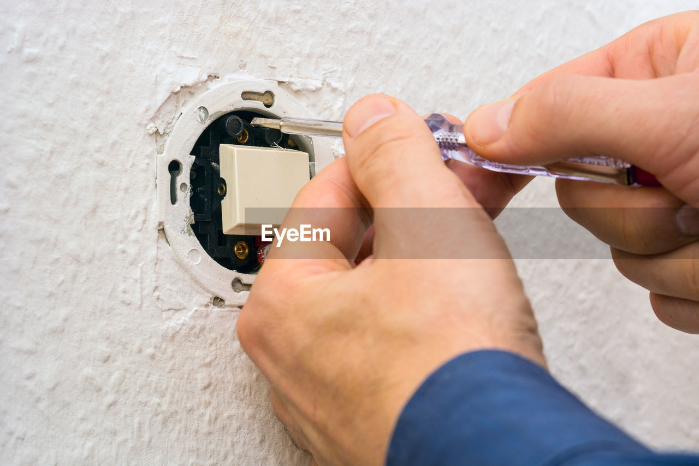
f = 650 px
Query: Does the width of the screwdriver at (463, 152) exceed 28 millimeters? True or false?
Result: false
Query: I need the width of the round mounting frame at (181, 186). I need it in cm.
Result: 6.2
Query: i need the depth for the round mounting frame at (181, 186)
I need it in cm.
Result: 20.1
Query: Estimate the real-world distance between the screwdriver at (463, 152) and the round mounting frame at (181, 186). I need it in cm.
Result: 8.7
